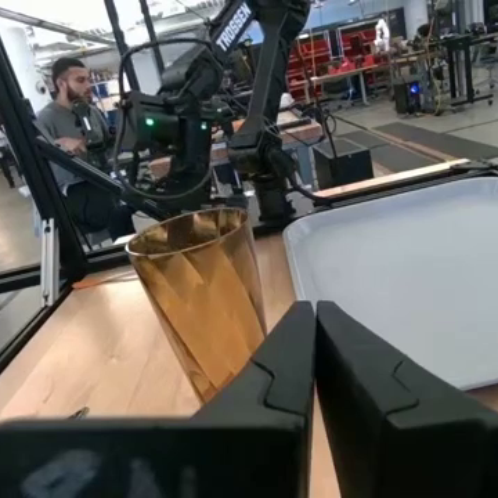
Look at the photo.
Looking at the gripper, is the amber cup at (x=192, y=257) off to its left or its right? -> left
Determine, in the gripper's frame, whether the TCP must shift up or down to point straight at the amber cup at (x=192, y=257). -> down
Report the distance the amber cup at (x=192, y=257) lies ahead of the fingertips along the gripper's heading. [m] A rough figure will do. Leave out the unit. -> 0.17
